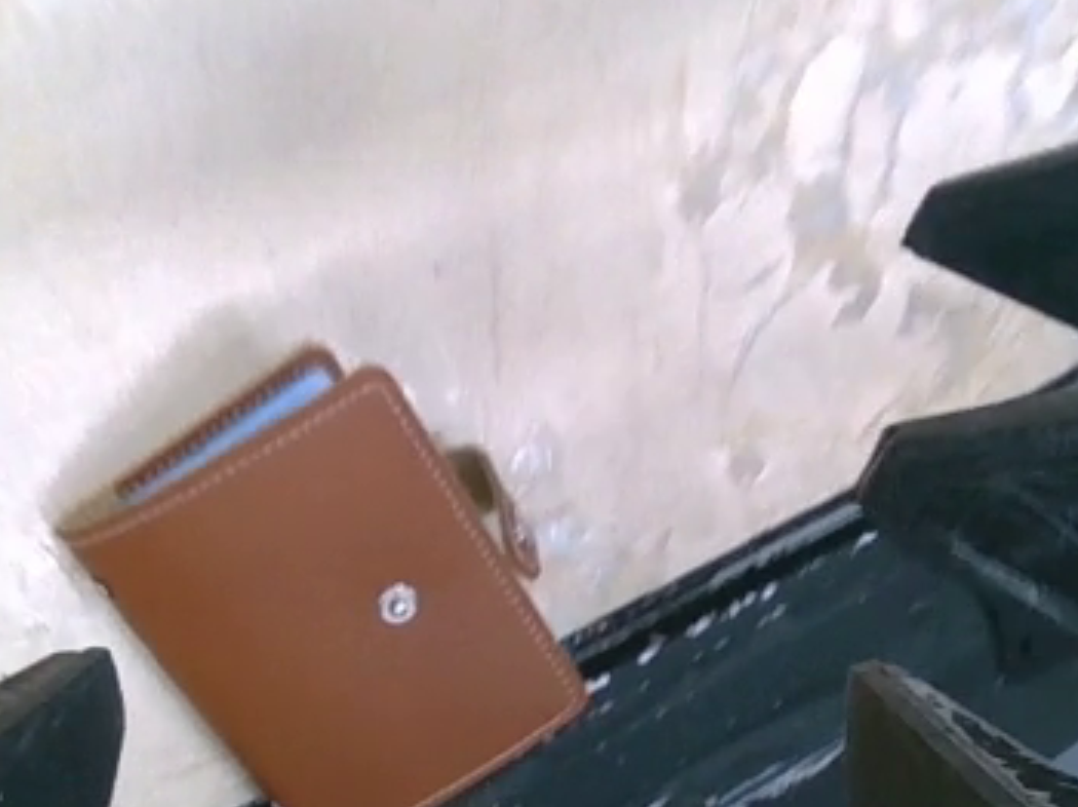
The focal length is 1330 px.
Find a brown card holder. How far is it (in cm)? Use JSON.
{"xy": [303, 577], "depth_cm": 28.7}
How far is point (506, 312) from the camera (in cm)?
33.9
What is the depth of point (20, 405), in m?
0.279
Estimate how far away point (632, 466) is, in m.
0.370
